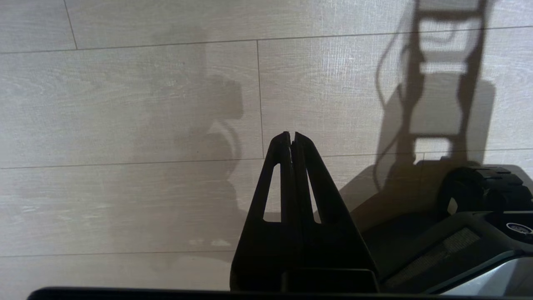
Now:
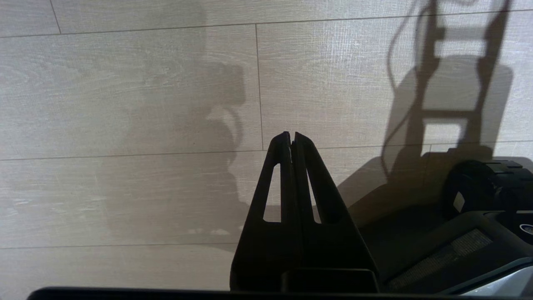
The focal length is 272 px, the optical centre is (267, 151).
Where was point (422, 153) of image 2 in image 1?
[416, 161]
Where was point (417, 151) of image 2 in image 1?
[410, 160]
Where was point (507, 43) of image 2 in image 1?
[490, 57]
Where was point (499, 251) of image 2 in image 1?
[486, 246]
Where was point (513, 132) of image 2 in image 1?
[501, 141]
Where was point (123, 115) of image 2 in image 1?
[131, 125]
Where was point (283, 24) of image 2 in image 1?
[282, 40]
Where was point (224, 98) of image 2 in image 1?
[227, 109]
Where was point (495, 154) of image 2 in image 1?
[486, 162]
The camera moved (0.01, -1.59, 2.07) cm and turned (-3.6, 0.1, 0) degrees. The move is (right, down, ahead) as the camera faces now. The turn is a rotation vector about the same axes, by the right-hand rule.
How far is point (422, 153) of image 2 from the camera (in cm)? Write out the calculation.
Same point in image 1: (416, 161)
Lens distortion: small
Without the rotation = (416, 161) rotated by (3.6, -0.1, 0) degrees = (415, 144)
Disparity in y = 144 - 153 = -9 px, too small to triangulate
Depth ≈ 45.6 cm
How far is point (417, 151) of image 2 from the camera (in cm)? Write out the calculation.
Same point in image 1: (410, 160)
Lens distortion: small
Without the rotation = (410, 160) rotated by (3.6, -0.1, 0) degrees = (409, 143)
Disparity in x = 409 - 417 = -8 px, too small to triangulate
Depth ≈ 45.6 cm
